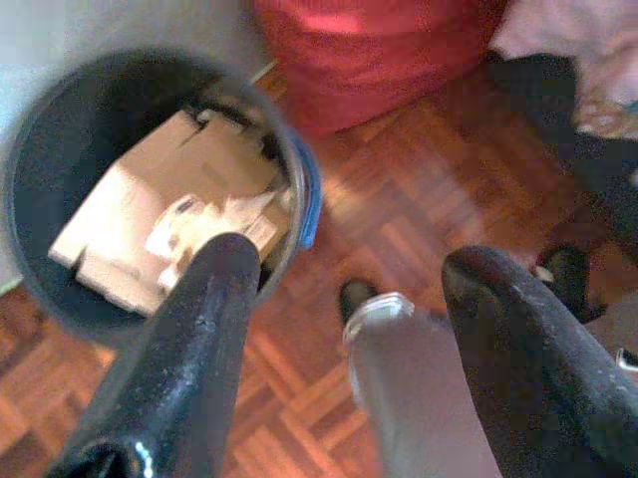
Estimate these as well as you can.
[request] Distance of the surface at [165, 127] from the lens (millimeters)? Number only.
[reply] 444
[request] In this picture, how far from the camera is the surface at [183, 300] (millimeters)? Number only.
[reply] 68
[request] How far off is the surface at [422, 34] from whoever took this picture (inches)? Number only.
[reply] 17.2
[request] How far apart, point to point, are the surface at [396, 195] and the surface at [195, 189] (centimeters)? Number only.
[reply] 31.2
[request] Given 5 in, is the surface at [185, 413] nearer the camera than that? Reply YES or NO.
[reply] YES
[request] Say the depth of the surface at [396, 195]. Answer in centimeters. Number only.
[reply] 63.7
